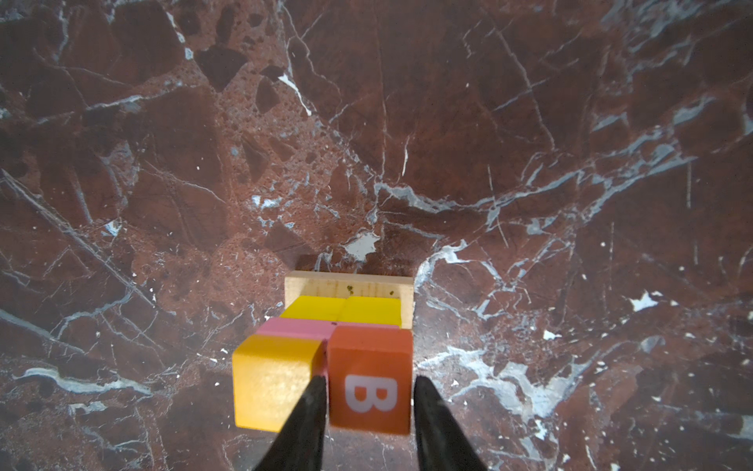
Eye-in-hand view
[request] Edge to edge, how wide is the lettered orange-red cube near (370, 354)? (in inches) Tell me briefly.
[reply] 1.1 inches or so.
[request] depth of the lettered orange-red cube near (370, 354)
(in inches) Tell me briefly.
[reply] 3.6 inches, roughly.
